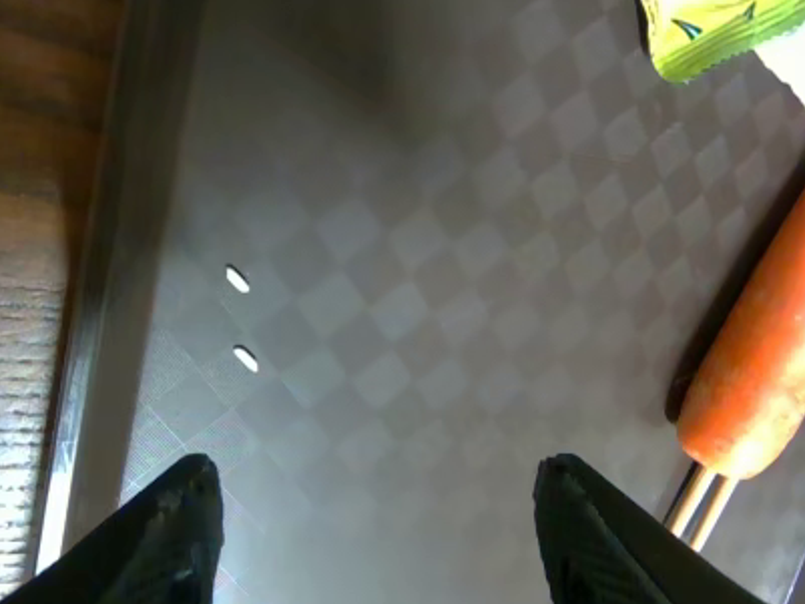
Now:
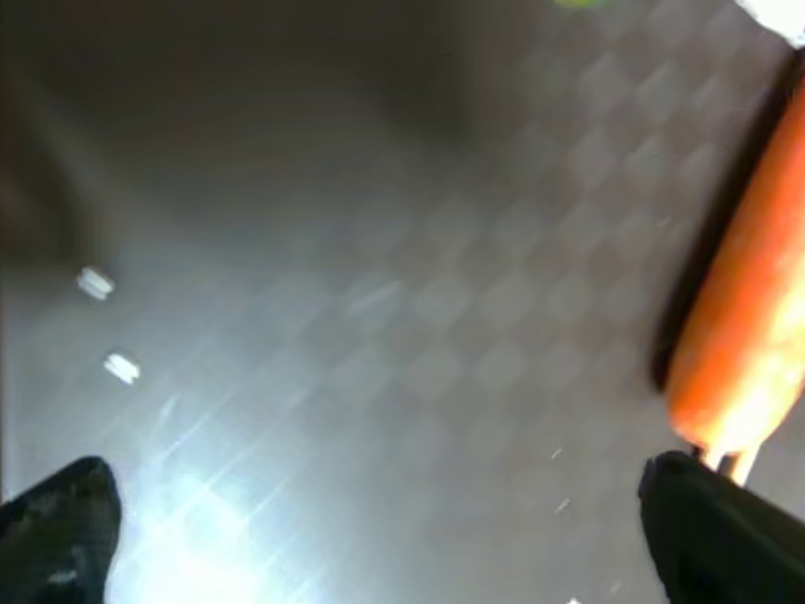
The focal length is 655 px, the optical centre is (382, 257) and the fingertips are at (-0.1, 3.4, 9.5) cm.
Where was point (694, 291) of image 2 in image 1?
[713, 335]
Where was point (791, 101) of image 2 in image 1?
out of view
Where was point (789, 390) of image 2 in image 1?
[790, 428]
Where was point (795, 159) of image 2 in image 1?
out of view
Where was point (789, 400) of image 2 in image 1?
[788, 436]
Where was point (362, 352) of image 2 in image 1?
[443, 364]
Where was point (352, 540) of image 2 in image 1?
[402, 535]
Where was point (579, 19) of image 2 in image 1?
[661, 90]
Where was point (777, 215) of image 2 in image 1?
[798, 277]
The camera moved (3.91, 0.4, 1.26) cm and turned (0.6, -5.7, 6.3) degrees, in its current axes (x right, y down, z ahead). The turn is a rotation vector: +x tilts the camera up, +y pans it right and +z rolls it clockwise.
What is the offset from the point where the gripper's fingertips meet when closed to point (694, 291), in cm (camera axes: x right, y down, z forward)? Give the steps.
Same point in image 1: (713, 335)
Lens distortion: small
With the camera's turn undone = (713, 335) rotated by (-0.6, 5.7, -6.3) degrees = (807, 304)
Parallax in x = 807 - 694 = 113 px
Pixels from centre = 807 - 382 = 425 px
Depth = (focal length · move right - pixels from centre · move ahead) / parallax = (655 · 3.91 - 425 · 1.26) / 113 = (2561.05 - 535.5) / 113 = 2025.55 / 113 = 17.9 cm
Right of the camera = (x - centre x) · depth / focal length = (694 - 382) · 17.9 / 655 = 8.5 cm
Down from the camera = (y - centre y) · depth / focal length = (291 - 257) · 17.9 / 655 = 0.9 cm
Offset = (right, down, depth) - fingertips = (8.5, 0.9, 17.9) - (-0.1, 3.4, 9.5) = (8.6, -2.5, 8.4) cm
Between the fingers? no
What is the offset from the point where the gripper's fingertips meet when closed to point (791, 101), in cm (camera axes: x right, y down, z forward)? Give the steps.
Same point in image 1: out of view, so can't triangulate
Estimated depth ≈ 17.0 cm
Right of the camera ≈ 10.8 cm
Down from the camera ≈ -4.1 cm
Offset = (right, down, depth) - fingertips = (10.8, -4.1, 17.0) - (-0.1, 3.4, 9.5) = (10.9, -7.5, 7.5) cm
Between the fingers? no
